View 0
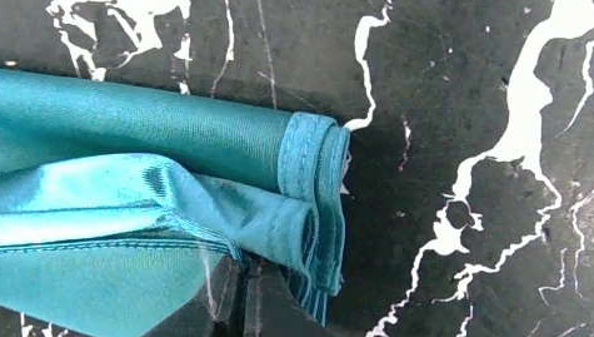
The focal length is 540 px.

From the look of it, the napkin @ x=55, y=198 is 6.2 inches from the camera.
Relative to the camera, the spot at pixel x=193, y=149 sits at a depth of 5.7 inches.
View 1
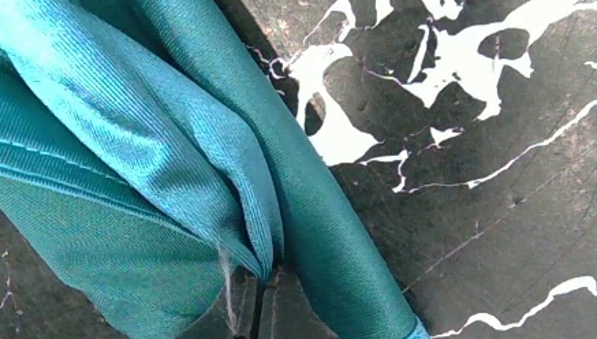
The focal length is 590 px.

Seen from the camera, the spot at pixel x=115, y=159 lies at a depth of 4.9 inches.
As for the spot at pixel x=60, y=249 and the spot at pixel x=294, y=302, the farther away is the spot at pixel x=60, y=249.
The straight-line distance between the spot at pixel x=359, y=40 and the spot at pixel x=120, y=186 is 2.5 inches.
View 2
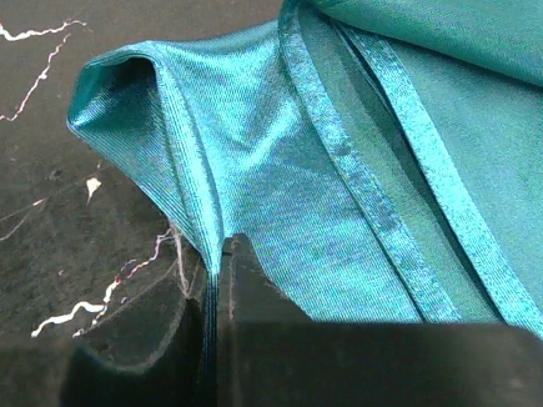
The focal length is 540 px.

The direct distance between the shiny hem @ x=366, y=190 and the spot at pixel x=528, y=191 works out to 1.7 inches.
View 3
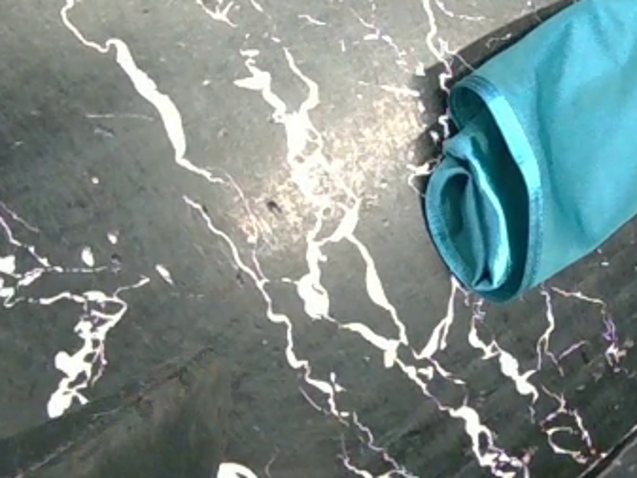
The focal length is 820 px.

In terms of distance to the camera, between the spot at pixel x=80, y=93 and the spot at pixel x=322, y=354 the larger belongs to the spot at pixel x=322, y=354.
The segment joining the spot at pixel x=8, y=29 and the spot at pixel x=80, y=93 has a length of 1.2 inches.
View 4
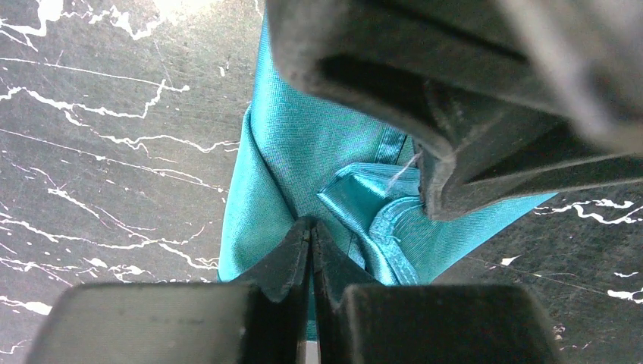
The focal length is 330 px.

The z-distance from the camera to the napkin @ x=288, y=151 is 5.2 inches.
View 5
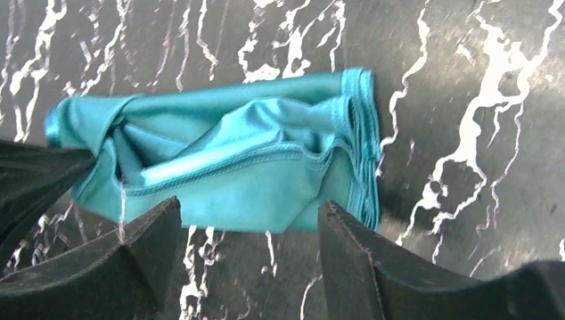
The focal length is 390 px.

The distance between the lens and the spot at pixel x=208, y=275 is 10.6 inches.
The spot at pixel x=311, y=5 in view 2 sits 6.2 inches from the camera.
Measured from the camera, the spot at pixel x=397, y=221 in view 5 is 8.3 inches away.
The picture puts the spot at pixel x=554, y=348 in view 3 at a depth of 16.2 inches.
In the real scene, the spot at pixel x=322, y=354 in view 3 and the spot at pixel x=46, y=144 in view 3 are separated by 5.5 inches, point to point.
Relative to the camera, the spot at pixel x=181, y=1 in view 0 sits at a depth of 5.5 inches.
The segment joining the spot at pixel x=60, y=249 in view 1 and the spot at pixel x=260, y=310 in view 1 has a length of 2.9 inches.
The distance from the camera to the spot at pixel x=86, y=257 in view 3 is 13.2 inches.
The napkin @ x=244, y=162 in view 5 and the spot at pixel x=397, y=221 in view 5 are 3.5 inches apart.
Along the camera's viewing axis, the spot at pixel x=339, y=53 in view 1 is 5.1 inches out.
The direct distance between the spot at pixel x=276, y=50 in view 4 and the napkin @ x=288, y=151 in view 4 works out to 3.9 inches.
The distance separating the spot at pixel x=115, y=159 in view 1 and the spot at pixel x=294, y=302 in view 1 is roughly 1.9 inches.
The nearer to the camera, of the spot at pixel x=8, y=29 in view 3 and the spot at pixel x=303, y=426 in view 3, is the spot at pixel x=8, y=29 in view 3.
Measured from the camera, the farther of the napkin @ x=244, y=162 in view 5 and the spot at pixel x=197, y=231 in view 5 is the spot at pixel x=197, y=231 in view 5.
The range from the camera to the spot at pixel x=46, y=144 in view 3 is 12.7 inches.
